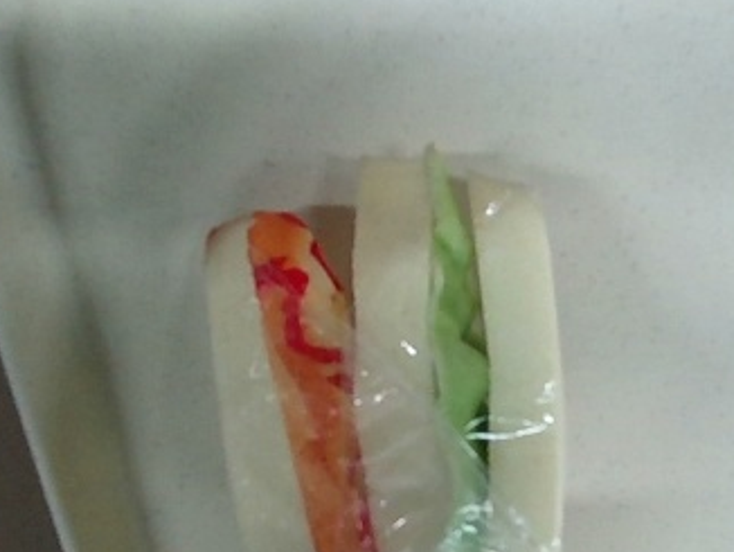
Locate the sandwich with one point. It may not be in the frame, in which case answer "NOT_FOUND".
(383, 440)
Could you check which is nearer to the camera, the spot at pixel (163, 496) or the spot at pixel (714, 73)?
The spot at pixel (714, 73)
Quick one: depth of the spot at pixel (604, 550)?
Roughly 17.6 centimeters
